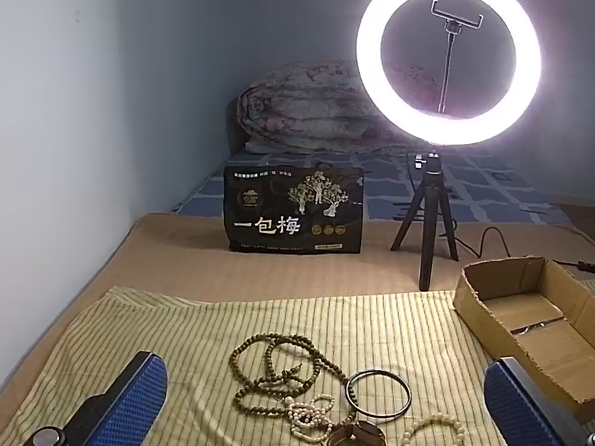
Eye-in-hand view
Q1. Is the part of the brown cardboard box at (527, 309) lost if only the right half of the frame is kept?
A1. no

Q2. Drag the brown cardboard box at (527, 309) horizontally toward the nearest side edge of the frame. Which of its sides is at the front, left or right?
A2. right

